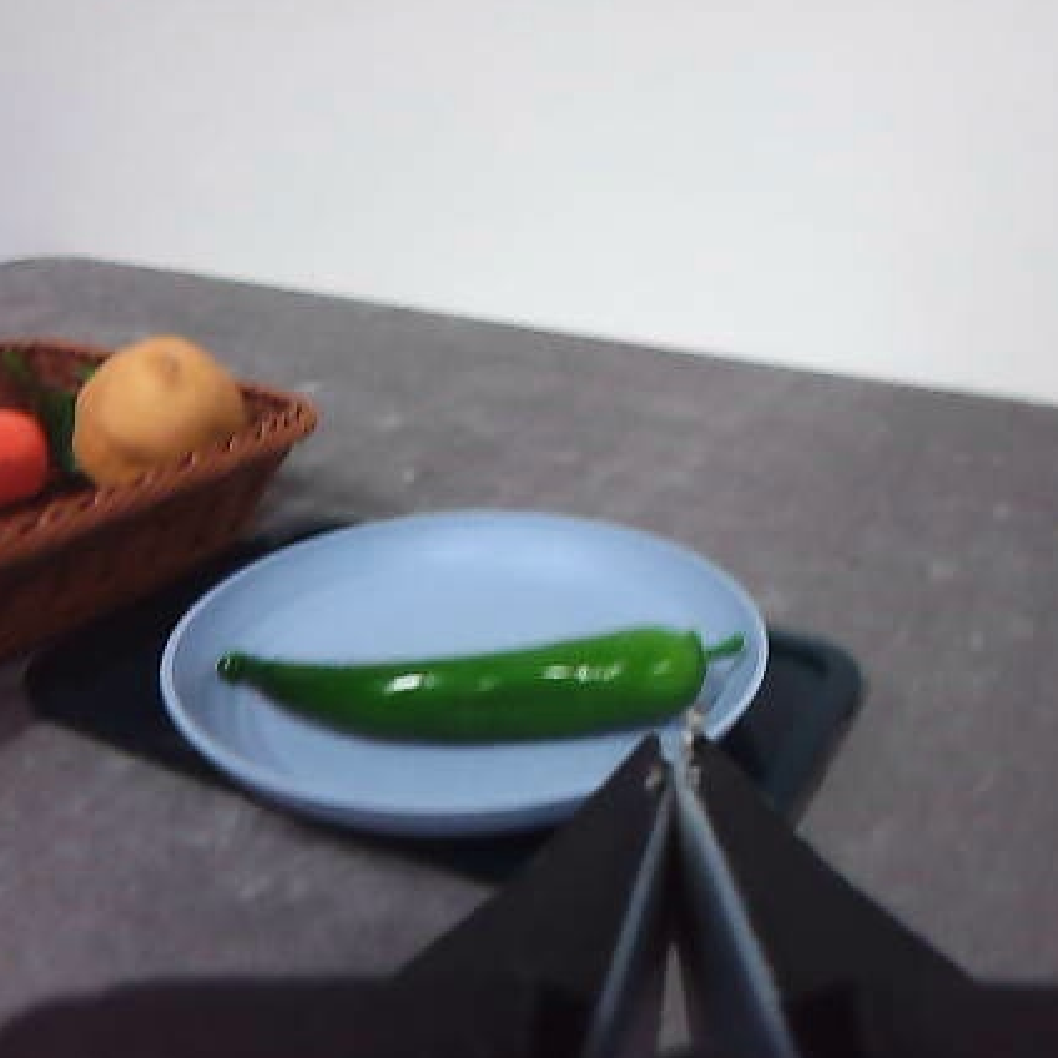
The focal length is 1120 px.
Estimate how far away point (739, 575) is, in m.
0.50
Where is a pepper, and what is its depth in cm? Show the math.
Pixel: (622, 677)
Edges: (277, 702), (703, 676)
Apparent size = sqrt((703 - 277)^2 + (702 - 676)^2) = 427 px
True size: about 13.9 cm
Depth = focal length * true size / apparent size = 1120 * 13.9 / 427 = 36.5 cm
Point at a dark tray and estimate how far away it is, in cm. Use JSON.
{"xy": [96, 677], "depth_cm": 40.0}
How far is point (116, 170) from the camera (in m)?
0.91
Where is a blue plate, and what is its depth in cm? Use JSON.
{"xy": [462, 582], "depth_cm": 46.8}
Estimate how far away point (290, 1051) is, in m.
0.05
